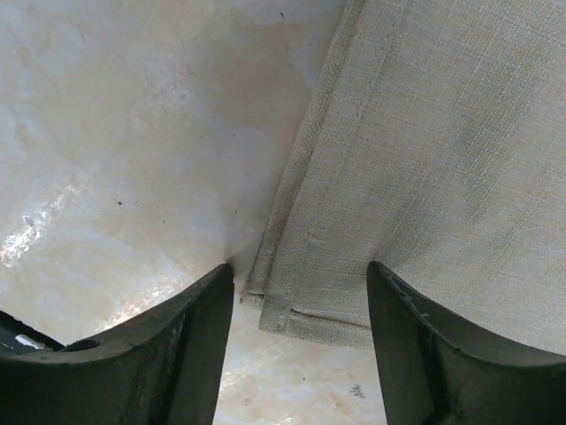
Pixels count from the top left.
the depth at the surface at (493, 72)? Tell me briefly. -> Roughly 4.4 inches.
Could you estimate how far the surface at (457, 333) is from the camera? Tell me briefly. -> About 3.1 inches.
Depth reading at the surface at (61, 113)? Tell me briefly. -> I'd estimate 4.7 inches.
